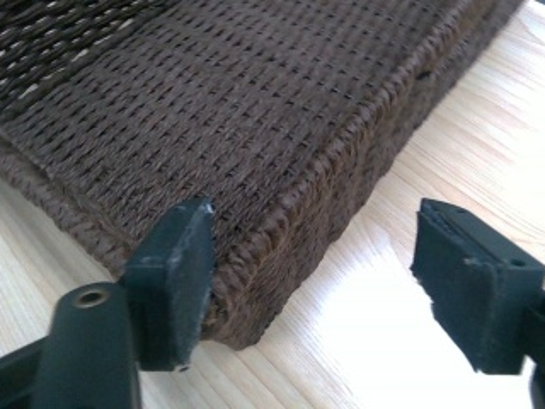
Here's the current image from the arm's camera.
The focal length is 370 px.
What's the front-to-back distance from the point at (230, 162) to the point at (273, 36), relative to the camera?
a: 12.3 cm
b: 5.7 cm
c: 2.7 cm
-> b
farther from camera: the point at (150, 72) or the point at (147, 316)?
a: the point at (147, 316)
b: the point at (150, 72)
-> b
Tell me how far into the scene the point at (542, 307) sits, measured from the camera.
a: 6.8 cm
b: 3.4 cm
-> a
